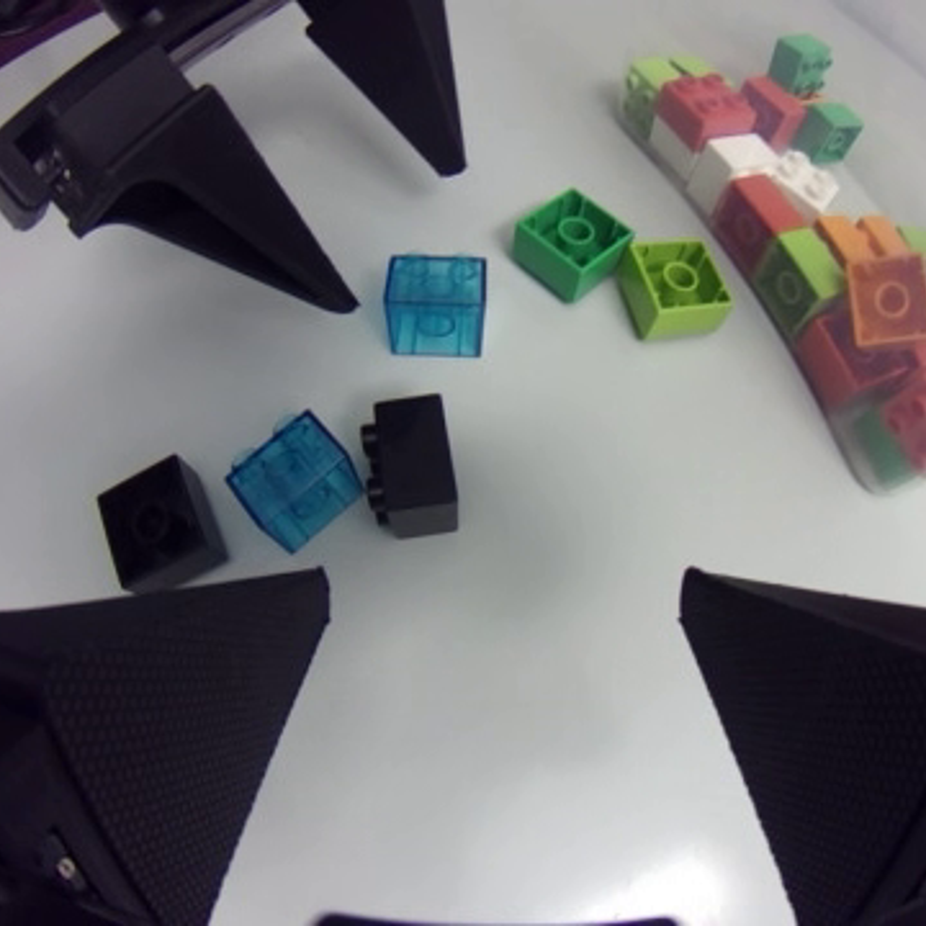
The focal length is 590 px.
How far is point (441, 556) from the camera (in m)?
0.174
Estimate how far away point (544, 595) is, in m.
0.172
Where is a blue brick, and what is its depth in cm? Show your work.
Position in the image: (438, 304)
Edges: (384, 306), (484, 306)
Size in the image = 484 - 384 = 100 px
Actual size ≈ 3.1 cm
Distance from the camera = focal length · actual size / size in the image = 590 · 3.1 / 100 = 18.3 cm
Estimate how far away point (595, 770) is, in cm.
15.1
